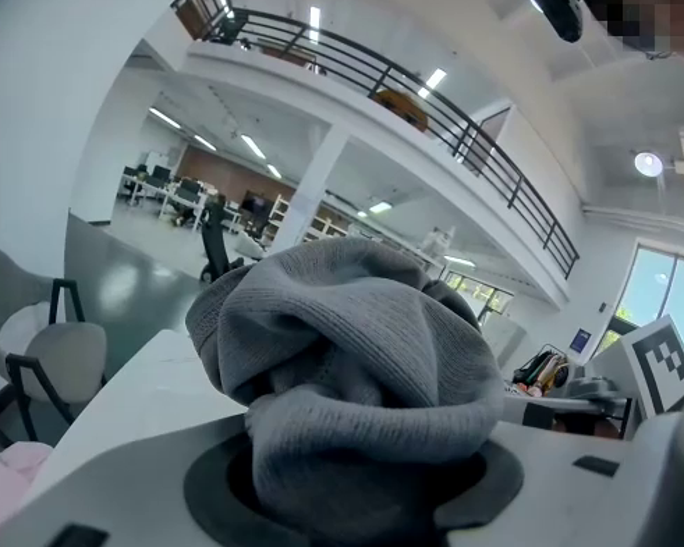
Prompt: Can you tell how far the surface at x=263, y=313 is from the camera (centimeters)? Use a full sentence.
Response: Along the camera's viewing axis, the surface at x=263, y=313 is 10.5 cm out.

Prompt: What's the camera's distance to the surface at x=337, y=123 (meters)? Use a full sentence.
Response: The surface at x=337, y=123 appears at a camera distance of 2.263 m.

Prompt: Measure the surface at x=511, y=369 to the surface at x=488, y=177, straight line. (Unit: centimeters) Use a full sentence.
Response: The actual distance between the surface at x=511, y=369 and the surface at x=488, y=177 is close to 424.7 cm.

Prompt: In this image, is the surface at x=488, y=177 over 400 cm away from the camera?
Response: no

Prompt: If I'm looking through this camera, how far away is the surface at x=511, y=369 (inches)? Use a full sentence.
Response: In this image, the depth of the surface at x=511, y=369 is roughly 147.4 in.

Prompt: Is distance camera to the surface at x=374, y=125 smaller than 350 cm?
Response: yes

